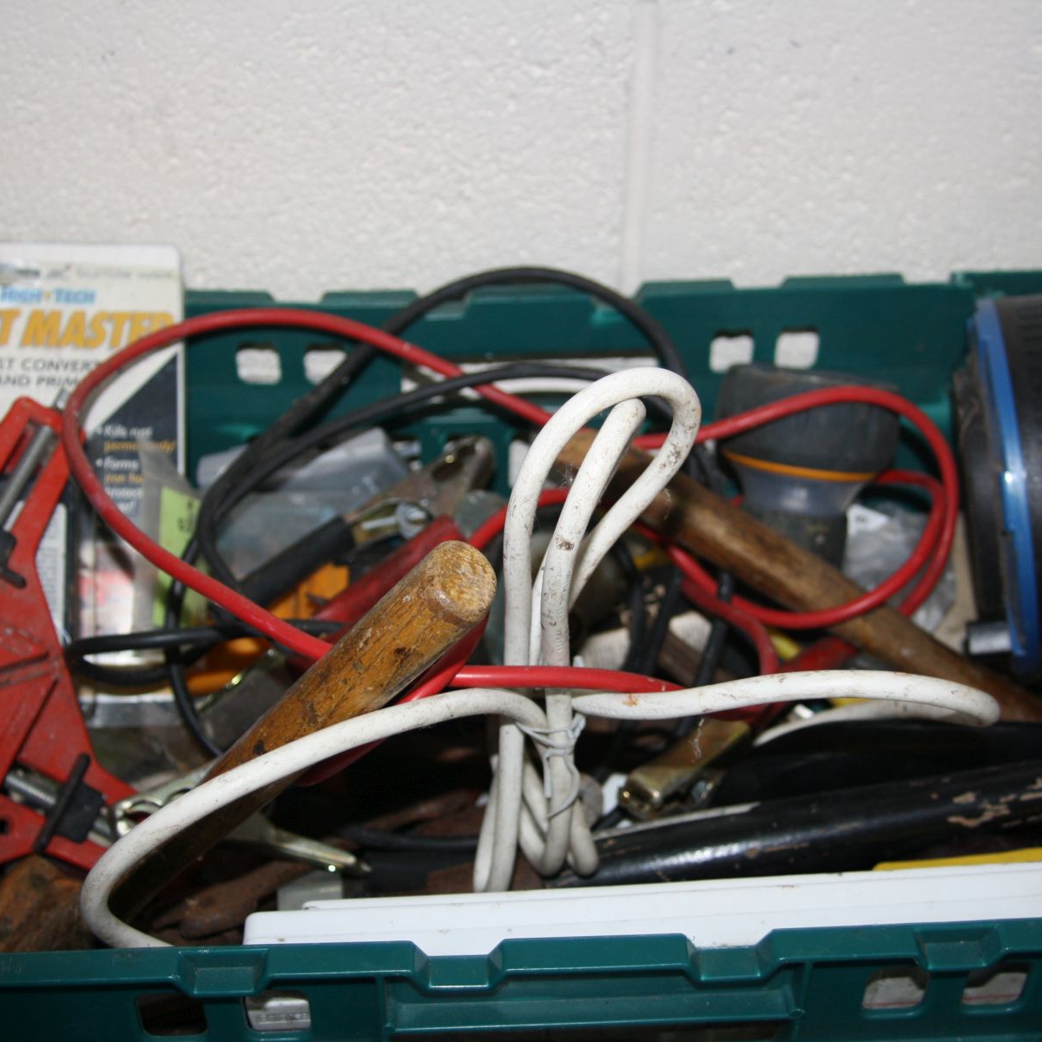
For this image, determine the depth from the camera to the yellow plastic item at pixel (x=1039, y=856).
About 51.1 centimeters
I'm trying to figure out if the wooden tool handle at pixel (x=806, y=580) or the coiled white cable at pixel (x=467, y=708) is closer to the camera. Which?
The coiled white cable
